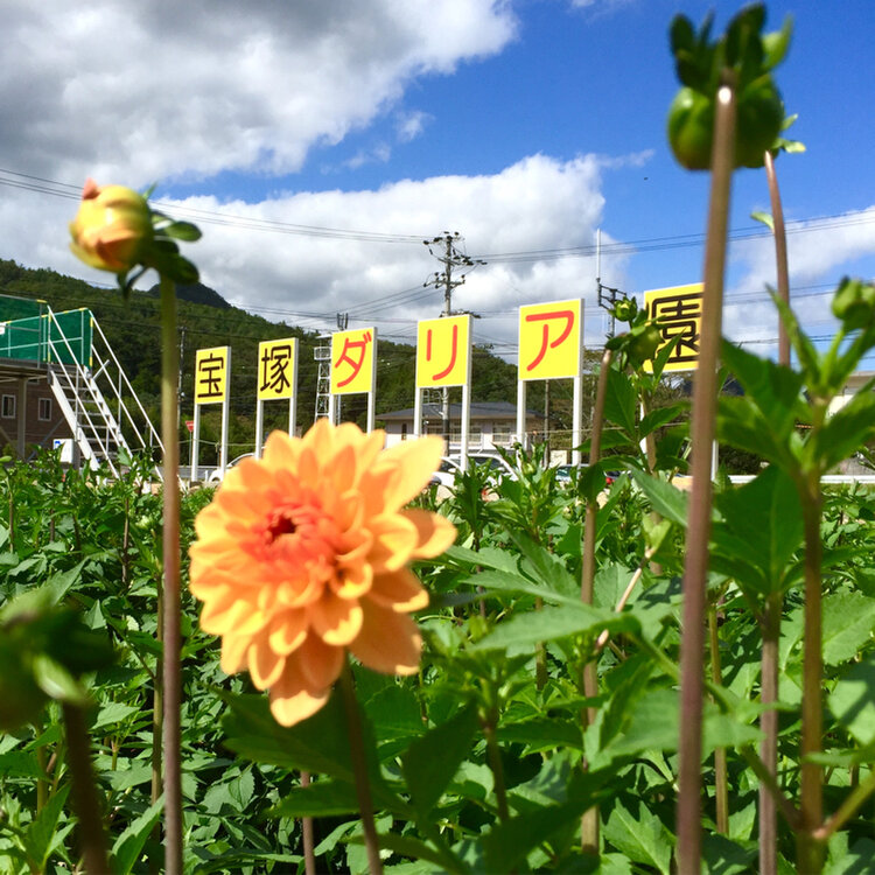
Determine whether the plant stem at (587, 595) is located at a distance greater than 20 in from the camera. yep
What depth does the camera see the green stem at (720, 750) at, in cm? 116.8 cm
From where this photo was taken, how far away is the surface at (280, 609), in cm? 89.0 cm
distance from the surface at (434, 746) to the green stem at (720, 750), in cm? 34.6 cm
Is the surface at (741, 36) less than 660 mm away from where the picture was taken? nope
